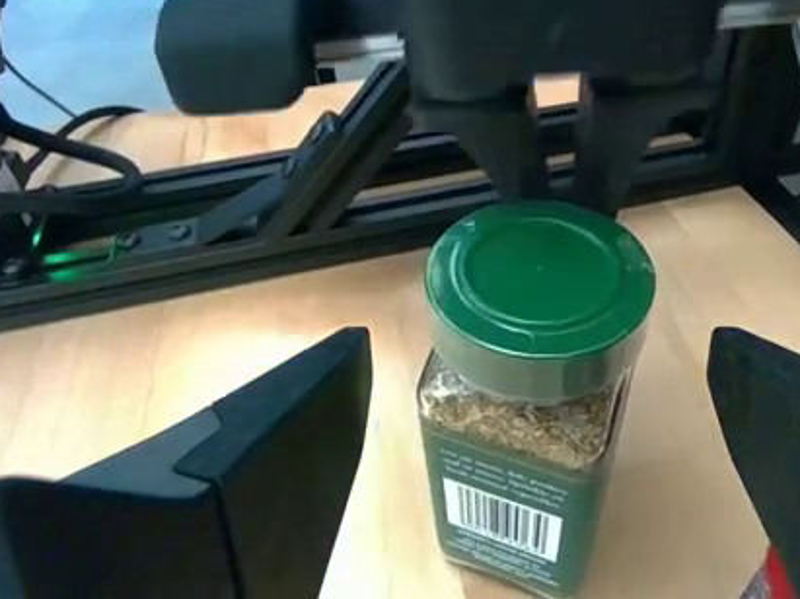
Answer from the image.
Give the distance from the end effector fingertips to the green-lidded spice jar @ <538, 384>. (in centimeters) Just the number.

0.4

